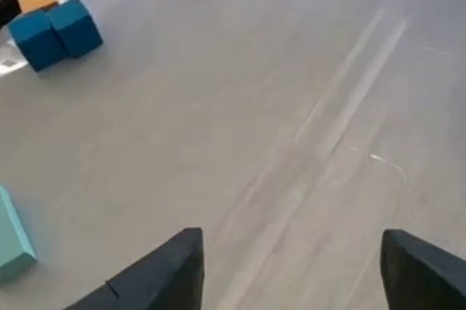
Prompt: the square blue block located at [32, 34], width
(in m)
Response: Approx. 0.030 m

